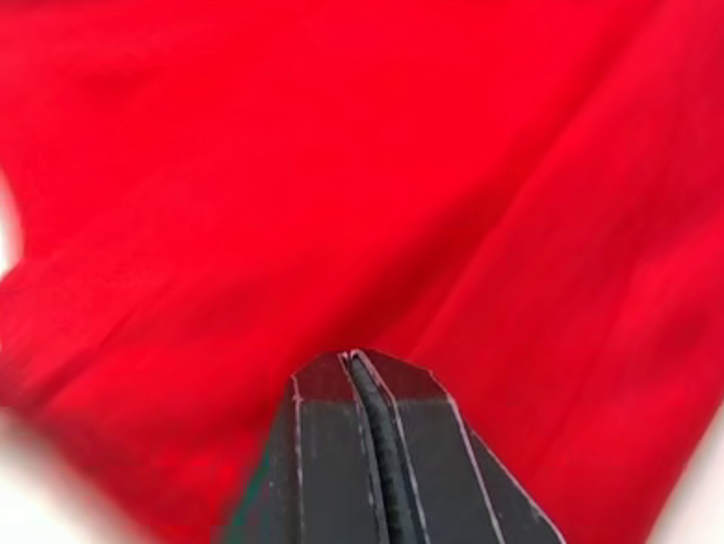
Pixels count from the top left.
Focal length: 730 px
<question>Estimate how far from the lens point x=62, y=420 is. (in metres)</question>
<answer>0.098 m</answer>
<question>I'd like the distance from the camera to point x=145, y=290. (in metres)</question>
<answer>0.108 m</answer>
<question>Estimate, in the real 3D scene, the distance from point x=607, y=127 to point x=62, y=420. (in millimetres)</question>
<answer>99 mm</answer>
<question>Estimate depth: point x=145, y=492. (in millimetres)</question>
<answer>94 mm</answer>
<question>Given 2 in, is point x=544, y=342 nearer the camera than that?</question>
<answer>nope</answer>
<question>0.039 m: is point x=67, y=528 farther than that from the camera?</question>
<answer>yep</answer>
